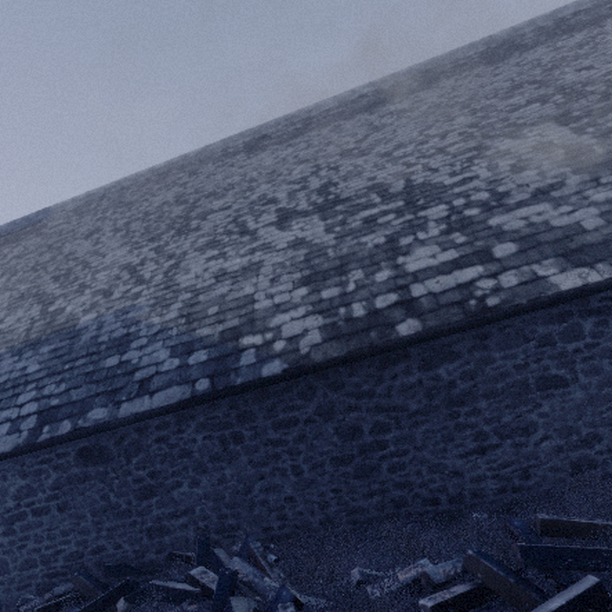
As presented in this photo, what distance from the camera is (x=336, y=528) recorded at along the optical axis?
6.67m

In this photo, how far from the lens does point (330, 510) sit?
21.8 feet

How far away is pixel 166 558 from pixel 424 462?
14.4ft

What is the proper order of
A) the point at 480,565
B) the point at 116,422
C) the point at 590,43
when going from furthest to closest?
the point at 590,43 > the point at 116,422 > the point at 480,565

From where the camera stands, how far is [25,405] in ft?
25.3

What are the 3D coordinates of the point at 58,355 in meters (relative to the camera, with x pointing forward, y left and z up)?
(8.39, 4.82, -0.96)

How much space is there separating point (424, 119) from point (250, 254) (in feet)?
18.0

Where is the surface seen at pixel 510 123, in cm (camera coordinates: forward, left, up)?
(922, -416, 373)

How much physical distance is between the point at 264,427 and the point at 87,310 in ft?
16.3

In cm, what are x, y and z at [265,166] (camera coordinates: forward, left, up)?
(1137, 106, 362)

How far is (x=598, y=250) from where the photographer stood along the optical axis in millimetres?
6204

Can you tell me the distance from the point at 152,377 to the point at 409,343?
4148 millimetres

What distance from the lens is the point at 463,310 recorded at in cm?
620

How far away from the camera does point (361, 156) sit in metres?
10.2

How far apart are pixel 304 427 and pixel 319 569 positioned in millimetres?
1836

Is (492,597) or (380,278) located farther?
(380,278)

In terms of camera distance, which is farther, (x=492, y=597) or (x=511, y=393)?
(x=511, y=393)

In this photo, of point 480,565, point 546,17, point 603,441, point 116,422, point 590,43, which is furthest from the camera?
point 546,17

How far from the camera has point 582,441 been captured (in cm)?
618

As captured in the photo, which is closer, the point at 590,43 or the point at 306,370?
the point at 306,370

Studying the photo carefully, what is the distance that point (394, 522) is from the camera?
20.5 ft

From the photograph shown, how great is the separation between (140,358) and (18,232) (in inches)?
357

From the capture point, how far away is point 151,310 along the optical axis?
8.45 meters
